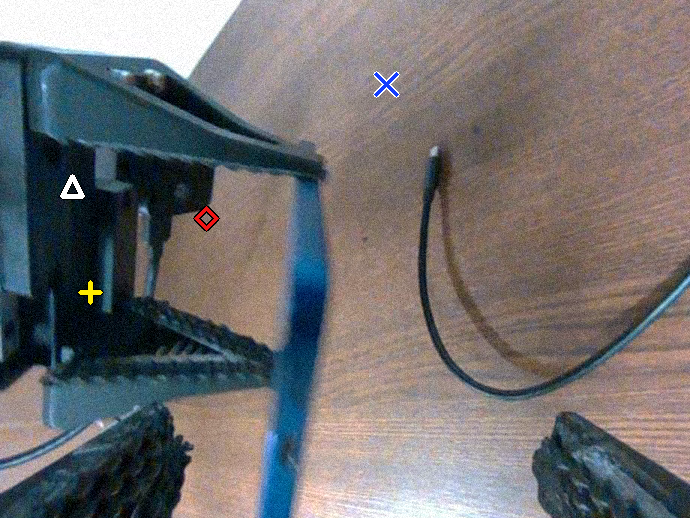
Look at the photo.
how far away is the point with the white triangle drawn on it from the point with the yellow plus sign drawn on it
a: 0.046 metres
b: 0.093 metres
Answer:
a: 0.046 metres
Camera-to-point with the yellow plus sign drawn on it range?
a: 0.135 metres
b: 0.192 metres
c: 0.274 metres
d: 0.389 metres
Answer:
b: 0.192 metres
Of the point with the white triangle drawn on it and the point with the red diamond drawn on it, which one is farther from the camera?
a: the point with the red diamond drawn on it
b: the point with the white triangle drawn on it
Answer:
a: the point with the red diamond drawn on it
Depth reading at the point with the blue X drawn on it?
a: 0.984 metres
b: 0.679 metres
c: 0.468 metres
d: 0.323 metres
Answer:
d: 0.323 metres
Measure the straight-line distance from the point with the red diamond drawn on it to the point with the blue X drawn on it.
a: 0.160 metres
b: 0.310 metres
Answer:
b: 0.310 metres
